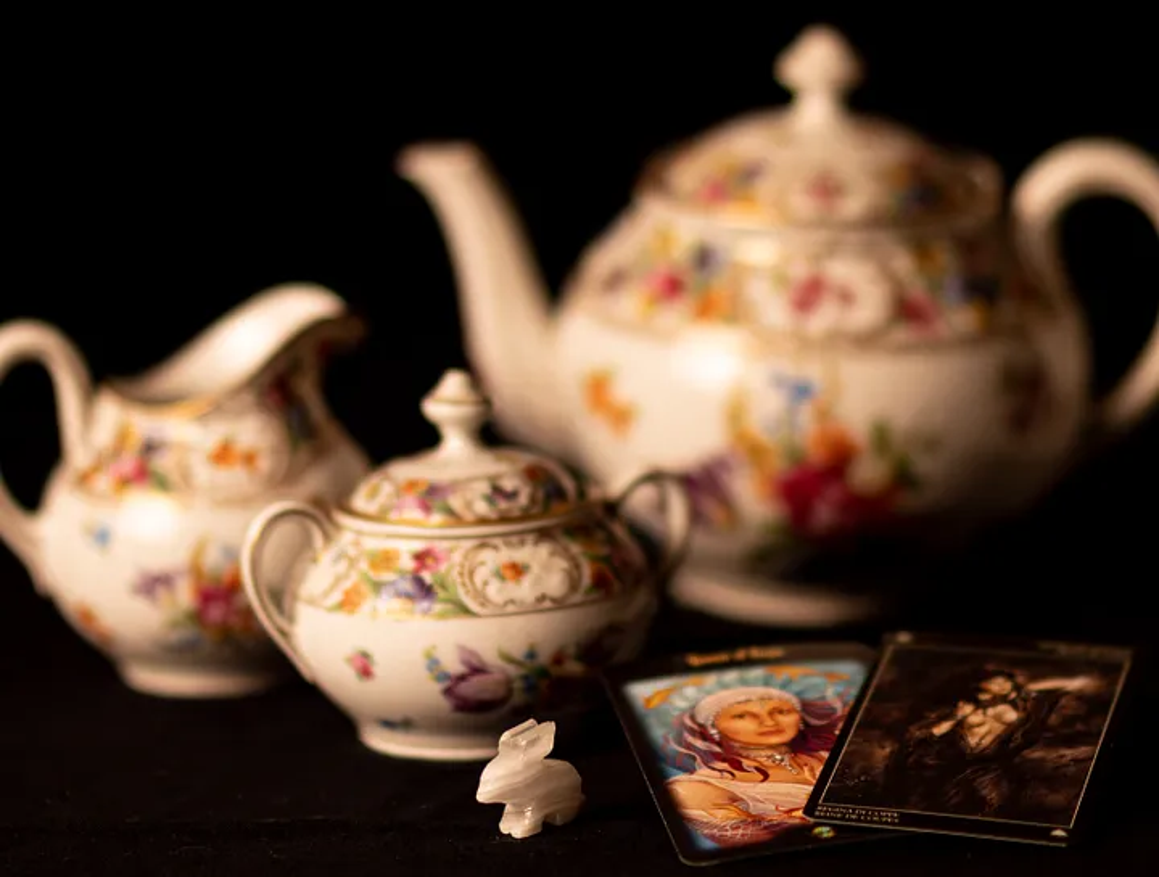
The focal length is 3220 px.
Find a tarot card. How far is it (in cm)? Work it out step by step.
Pixel: (973, 739)
Endpoints: (818, 781), (1117, 700)
Span in the image = sqrt((1117 - 818)**2 + (781 - 700)**2) = 310 px
Real span ~ 8.1 cm
Depth = focal length * real span / span in the image = 3220 * 8.1 / 310 = 84.1 cm
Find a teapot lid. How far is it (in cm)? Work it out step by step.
Pixel: (823, 158)
Endpoints: (665, 158), (997, 171)
Span in the image = sqrt((997 - 665)**2 + (171 - 158)**2) = 332 px
Real span ~ 10.5 cm
Depth = focal length * real span / span in the image = 3220 * 10.5 / 332 = 101.8 cm
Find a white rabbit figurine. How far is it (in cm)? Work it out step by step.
Pixel: (530, 781)
Endpoints: (520, 724), (538, 832)
Span in the image = sqrt((538 - 520)**2 + (832 - 724)**2) = 109 px
Real span ~ 2.8 cm
Depth = focal length * real span / span in the image = 3220 * 2.8 / 109 = 82.7 cm
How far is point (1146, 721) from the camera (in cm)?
89.9
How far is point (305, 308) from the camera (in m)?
0.968
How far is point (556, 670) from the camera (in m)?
0.875
